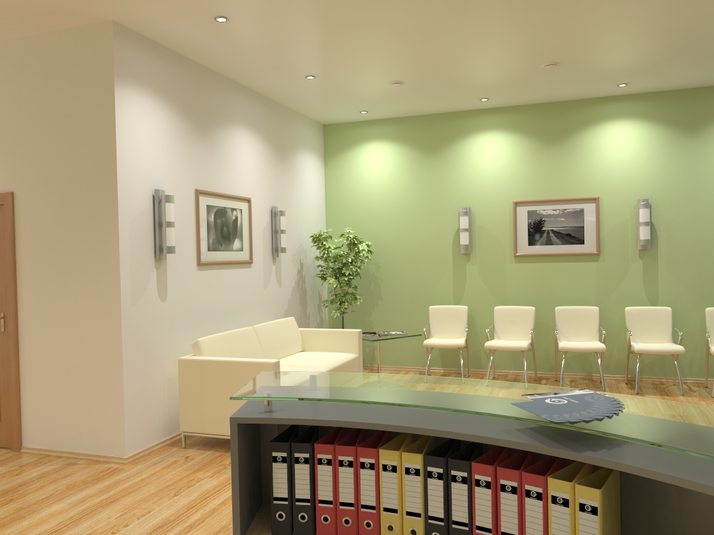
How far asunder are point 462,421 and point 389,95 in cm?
580

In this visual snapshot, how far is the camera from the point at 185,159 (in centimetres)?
548

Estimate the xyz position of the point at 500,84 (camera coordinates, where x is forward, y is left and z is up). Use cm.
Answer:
(667, -155, 197)

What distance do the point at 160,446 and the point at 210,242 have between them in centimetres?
189

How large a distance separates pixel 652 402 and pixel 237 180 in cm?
524

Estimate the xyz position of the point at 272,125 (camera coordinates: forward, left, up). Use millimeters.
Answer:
(7075, 961, 1631)

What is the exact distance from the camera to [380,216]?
8.25 metres

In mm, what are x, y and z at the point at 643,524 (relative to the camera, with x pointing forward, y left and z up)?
(1572, -728, -655)

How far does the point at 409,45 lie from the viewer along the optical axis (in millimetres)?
5354

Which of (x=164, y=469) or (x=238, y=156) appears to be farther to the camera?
(x=238, y=156)

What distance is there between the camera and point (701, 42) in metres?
5.46

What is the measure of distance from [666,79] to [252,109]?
175 inches

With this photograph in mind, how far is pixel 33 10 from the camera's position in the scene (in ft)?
14.5

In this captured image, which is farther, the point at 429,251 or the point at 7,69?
the point at 429,251

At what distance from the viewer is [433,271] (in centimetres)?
803

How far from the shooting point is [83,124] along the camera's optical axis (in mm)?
4752

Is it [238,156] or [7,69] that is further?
[238,156]

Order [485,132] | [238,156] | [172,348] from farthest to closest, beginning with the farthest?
[485,132], [238,156], [172,348]

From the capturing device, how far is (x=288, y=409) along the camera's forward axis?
1.88 meters

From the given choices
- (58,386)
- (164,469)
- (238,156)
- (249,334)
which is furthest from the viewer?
(238,156)

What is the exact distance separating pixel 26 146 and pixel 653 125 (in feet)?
21.3

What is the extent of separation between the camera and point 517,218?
25.1 ft

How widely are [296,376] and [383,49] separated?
4088 millimetres
